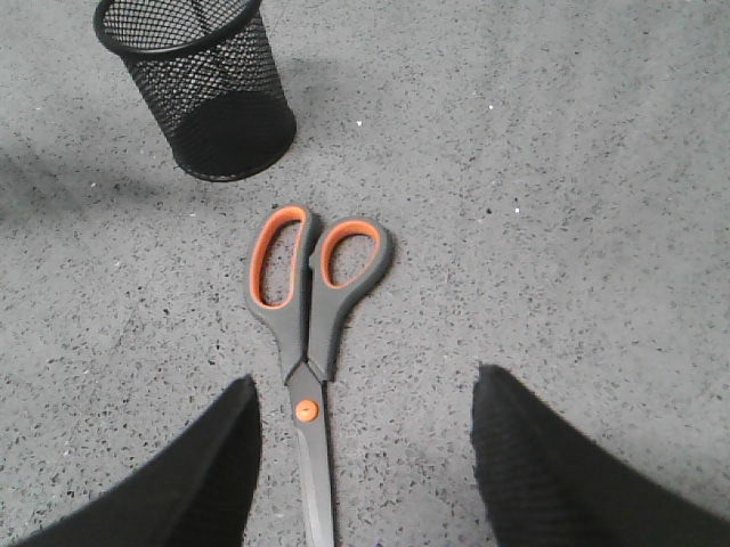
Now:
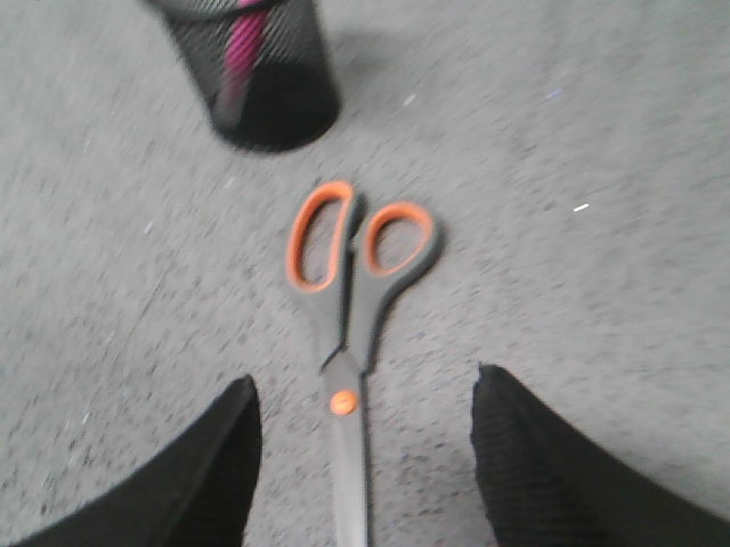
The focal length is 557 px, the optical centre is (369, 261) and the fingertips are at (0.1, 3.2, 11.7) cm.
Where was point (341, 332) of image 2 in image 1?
[303, 345]
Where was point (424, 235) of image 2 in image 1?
[376, 248]
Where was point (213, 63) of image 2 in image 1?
[175, 99]
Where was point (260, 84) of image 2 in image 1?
[219, 116]
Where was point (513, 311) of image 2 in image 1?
[459, 311]
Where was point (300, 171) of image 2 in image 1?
[259, 198]
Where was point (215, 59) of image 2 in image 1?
[176, 96]
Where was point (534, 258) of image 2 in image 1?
[476, 260]
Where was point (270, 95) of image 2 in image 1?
[228, 126]
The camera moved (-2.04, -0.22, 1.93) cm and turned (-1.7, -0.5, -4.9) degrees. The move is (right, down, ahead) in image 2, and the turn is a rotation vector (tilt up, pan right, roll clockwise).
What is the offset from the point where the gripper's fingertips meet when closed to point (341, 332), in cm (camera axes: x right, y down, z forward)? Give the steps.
Same point in image 1: (303, 345)
Lens distortion: small
With the camera's turn undone = (303, 345) rotated by (1.7, 0.5, 4.9) degrees = (302, 322)
Disparity in x = 302 − 341 = -39 px
Pixels from centre = 302 − 369 = -67 px
Depth = (focal length × move right − pixels from centre × move ahead) ÷ disparity = (557 × (-2.04) − (-67) × 1.93) ÷ (-39) = (-1136.28 − (-129.31)) ÷ (-39) = -1006.97 ÷ (-39) = 25.8 cm
Right of the camera = (x − centre x) × depth ÷ focal length = (341 − 369) × 25.8 ÷ 557 = -1.3 cm
Down from the camera = (y − centre y) × depth ÷ focal length = (332 − 261) × 25.8 ÷ 557 = 3.3 cm
Offset = (right, down, depth) − fingertips = (-1.3, 3.3, 25.8) − (0.1, 3.2, 11.7) = (-1.4, 0.1, 14.1) cm
Would the fingertips close on that exact spot? no
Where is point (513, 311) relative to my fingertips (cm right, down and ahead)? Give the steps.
Same point in image 1: (459, 311)
Lens distortion: small
With the camera's turn undone = (459, 311) rotated by (1.7, 0.5, 4.9) degrees = (460, 302)
Disparity in x = 460 − 513 = -53 px
Pixels from centre = 460 − 369 = 91 px
Depth = (focal length × move right − pixels from centre × move ahead) ÷ disparity = (557 × (-2.04) − 91 × 1.93) ÷ (-53) = (-1136.28 − 175.63) ÷ (-53) = -1311.91 ÷ (-53) = 24.8 cm
Right of the camera = (x − centre x) × depth ÷ focal length = (513 − 369) × 24.8 ÷ 557 = 6.4 cm
Down from the camera = (y − centre y) × depth ÷ focal length = (311 − 261) × 24.8 ÷ 557 = 2.2 cm
Offset = (right, down, depth) − fingertips = (6.4, 2.2, 24.8) − (0.1, 3.2, 11.7) = (6.3, -1.0, 13.1) cm
Would the fingertips close on that exact spot? no
